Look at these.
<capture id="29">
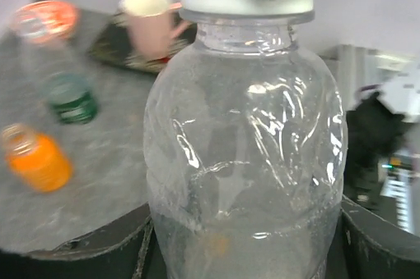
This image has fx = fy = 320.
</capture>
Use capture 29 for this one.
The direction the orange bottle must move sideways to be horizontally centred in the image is right.
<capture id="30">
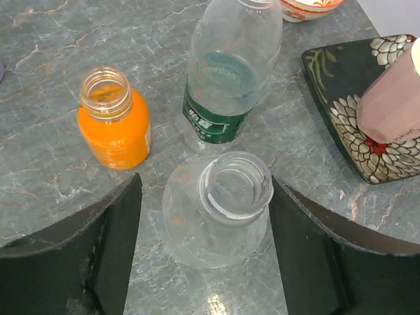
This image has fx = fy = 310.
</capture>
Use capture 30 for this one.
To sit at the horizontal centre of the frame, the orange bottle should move right.
